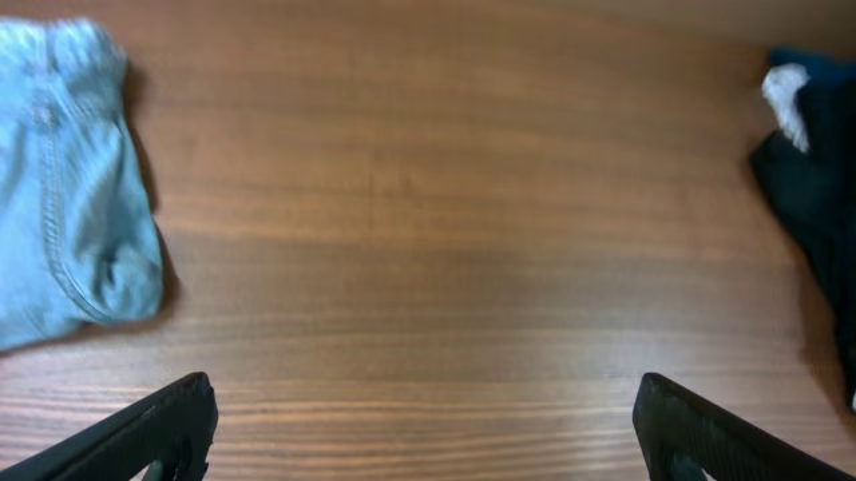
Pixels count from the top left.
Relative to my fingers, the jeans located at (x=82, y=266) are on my left.
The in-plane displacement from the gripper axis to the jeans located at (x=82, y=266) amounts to 0.22 metres left and 0.06 metres down.
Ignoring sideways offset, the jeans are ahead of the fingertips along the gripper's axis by 0.17 metres.
